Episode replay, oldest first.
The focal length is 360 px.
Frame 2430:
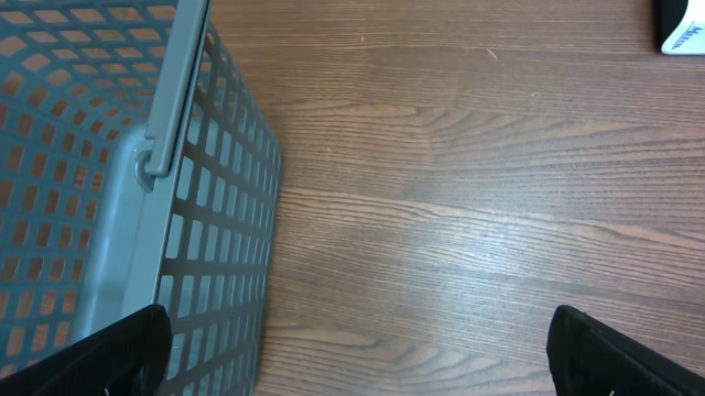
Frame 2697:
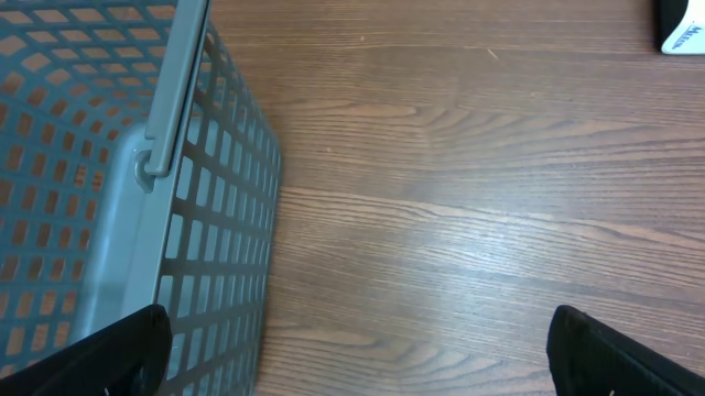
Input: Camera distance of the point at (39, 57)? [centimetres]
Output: I'd say 36.1 centimetres.
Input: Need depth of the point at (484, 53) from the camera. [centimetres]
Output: Around 46.1 centimetres.
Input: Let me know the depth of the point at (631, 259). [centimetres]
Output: I'd say 38.4 centimetres.
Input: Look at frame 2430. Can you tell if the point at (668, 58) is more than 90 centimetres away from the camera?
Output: no
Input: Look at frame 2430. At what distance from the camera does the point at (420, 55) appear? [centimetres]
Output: Close to 47.4 centimetres.
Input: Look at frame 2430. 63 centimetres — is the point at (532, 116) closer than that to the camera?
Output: yes
